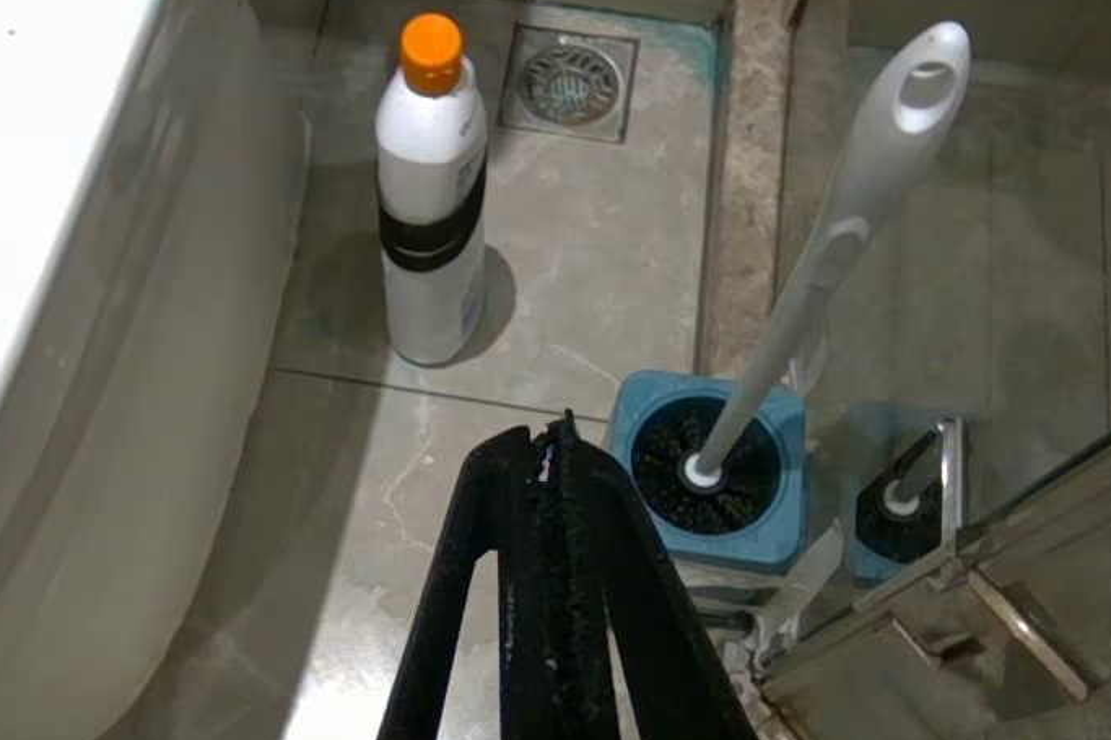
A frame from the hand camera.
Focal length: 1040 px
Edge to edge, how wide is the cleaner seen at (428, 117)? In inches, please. 2.4 in
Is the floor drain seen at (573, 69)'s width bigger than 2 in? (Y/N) Y
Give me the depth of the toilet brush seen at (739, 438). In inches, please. 20.4 in
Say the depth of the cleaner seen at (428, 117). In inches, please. 21.2 in
